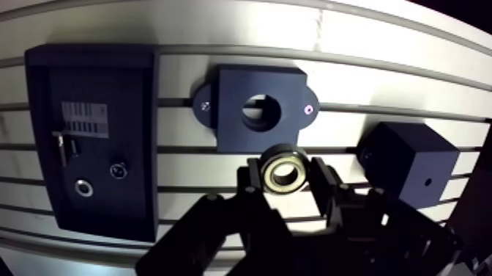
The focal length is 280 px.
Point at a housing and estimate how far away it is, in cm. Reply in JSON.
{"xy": [234, 88], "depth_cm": 23.0}
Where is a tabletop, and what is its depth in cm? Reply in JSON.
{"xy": [365, 80], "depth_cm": 26.0}
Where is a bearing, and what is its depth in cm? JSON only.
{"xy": [284, 172], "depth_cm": 18.3}
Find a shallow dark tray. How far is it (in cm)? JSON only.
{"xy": [91, 54], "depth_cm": 19.8}
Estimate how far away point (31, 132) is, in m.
0.253
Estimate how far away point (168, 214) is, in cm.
31.8
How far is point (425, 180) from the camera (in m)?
0.240
